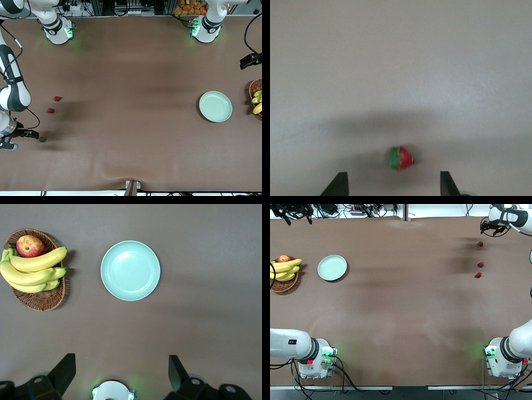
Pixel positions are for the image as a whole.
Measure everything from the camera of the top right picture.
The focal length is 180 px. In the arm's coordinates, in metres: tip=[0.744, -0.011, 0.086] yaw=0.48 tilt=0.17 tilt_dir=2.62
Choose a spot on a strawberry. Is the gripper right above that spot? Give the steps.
Strawberry: at (401, 159)
Where the gripper would land: (403, 156)
Error right in the image ≈ -0.003 m
Error up in the image ≈ -0.004 m
Image right, in the arm's axes = (cos(yaw), sin(yaw)) = (cos(0.48), sin(0.48)) = (0.887, 0.462)
Image up, in the arm's axes = (-sin(yaw), cos(yaw)) = (-0.462, 0.887)
Move = error right × image right + error up × image up = -0.003 × (0.887, 0.462) + (-0.004) × (-0.462, 0.887) = (-0.001, -0.005) m
New position = tip + move = (0.744, -0.011) + (-0.001, -0.005) = (0.743, -0.016) m
Distance to move = √((-0.001)² + (-0.005)²) = 0.005 m
Lined up (within 0.02 m)? 0.005 < 0.02, so yes
